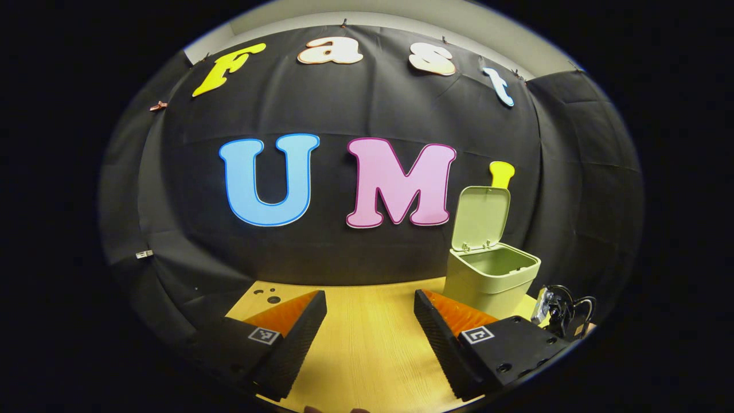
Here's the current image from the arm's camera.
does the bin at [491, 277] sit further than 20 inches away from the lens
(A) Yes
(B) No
(B) No
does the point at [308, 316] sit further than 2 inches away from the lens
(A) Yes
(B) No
(A) Yes
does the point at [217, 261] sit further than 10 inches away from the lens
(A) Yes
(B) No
(A) Yes
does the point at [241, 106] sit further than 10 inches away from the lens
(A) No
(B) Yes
(B) Yes
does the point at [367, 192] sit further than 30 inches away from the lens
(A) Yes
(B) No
(B) No
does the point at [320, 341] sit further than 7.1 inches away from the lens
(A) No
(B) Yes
(B) Yes
